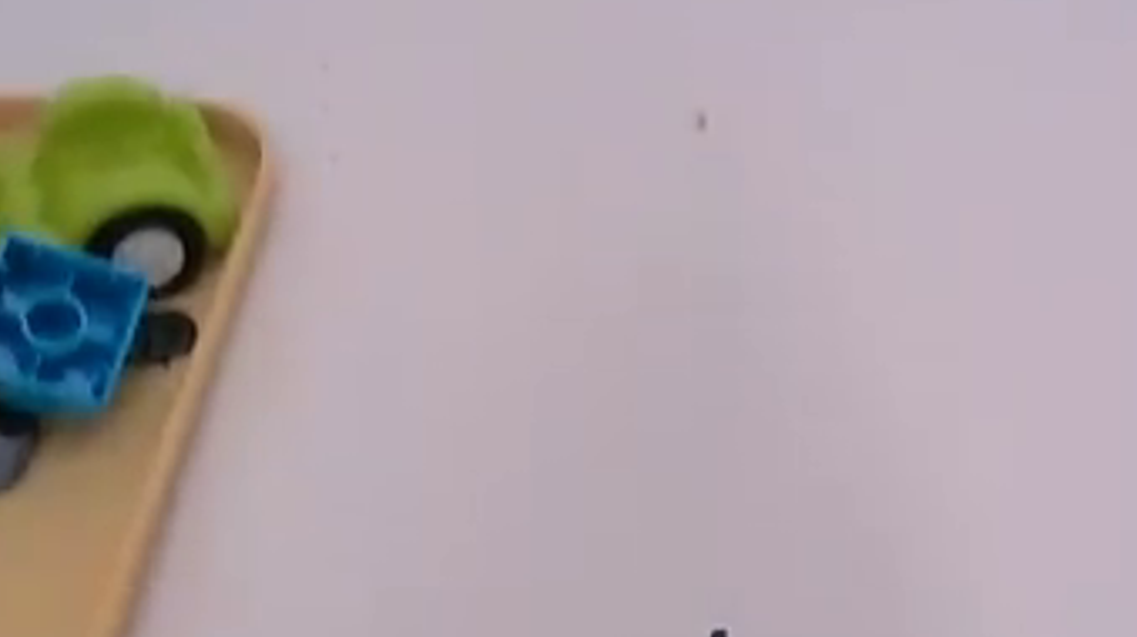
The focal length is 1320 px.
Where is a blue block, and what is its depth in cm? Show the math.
Pixel: (51, 323)
Opposite edges: (20, 408), (79, 251)
Size in pixels = √((79 - 20)² + (408 - 251)²) = 168 px
Real size ≈ 3.6 cm
Depth = focal length · real size / size in pixels = 1320 · 3.6 / 168 = 28.3 cm
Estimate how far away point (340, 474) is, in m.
0.285
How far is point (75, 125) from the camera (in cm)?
33.4
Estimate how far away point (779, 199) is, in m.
0.351
